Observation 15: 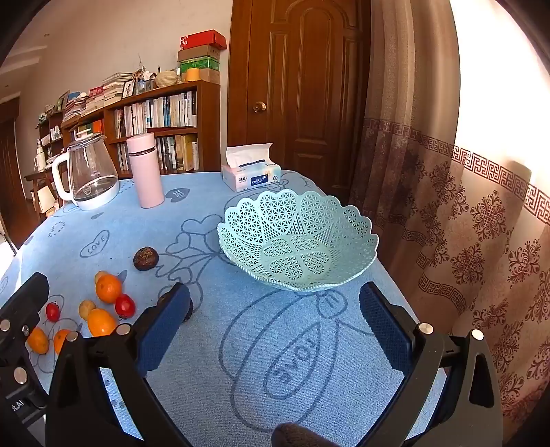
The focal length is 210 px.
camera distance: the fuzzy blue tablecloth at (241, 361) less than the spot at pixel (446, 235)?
yes
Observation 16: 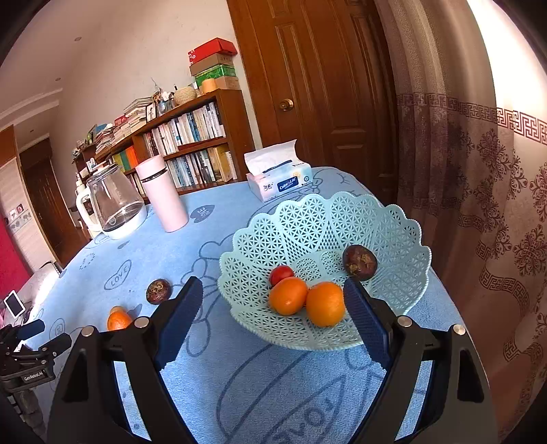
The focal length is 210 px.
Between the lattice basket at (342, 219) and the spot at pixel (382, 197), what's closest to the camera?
the lattice basket at (342, 219)
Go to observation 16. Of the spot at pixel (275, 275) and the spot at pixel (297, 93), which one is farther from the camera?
the spot at pixel (297, 93)
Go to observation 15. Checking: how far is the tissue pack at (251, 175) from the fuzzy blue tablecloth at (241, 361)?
approximately 40.2 cm
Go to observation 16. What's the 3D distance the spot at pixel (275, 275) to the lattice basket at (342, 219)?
approximately 12.1 cm
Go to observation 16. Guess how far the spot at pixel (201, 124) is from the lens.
approximately 107.4 cm
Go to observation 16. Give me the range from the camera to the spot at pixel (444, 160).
approximately 51.0 cm
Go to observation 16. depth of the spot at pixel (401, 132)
approximately 72.1 cm
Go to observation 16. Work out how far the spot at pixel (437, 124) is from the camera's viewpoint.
approximately 47.4 cm
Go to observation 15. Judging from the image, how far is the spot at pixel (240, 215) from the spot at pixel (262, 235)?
approximately 4.8 cm
